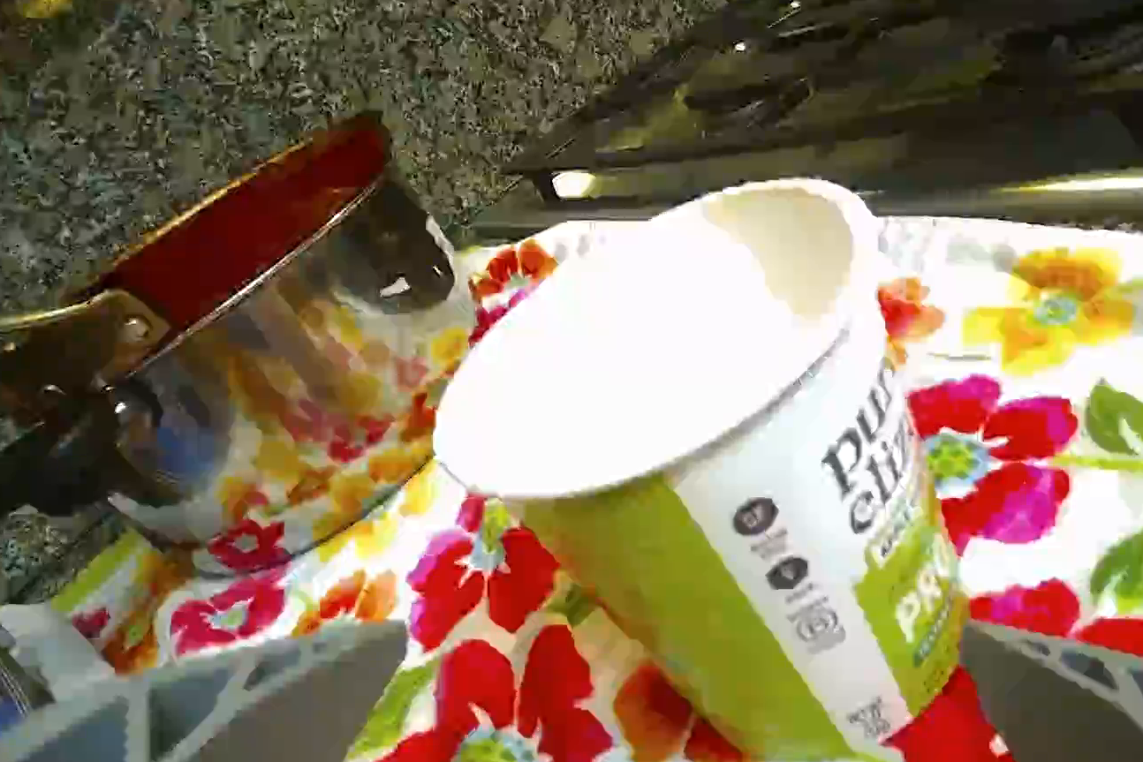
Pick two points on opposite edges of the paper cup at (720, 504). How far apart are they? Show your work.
Real size ≈ 6.5 cm
Edge pixels: (613, 616), (885, 334)
Size in pixels = √((885 - 613)² + (616 - 334)²) = 392 px
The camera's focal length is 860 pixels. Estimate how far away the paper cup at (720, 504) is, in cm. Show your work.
Depth = focal length × real size / size in pixels = 860 × 6.5 / 392 = 14.3 cm
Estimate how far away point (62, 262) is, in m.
0.481
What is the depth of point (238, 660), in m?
0.088
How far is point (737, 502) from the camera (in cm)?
12.6
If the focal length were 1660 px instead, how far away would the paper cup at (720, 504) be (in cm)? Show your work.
Depth = focal length × real size / size in pixels = 1660 × 6.5 / 392 = 27.5 cm
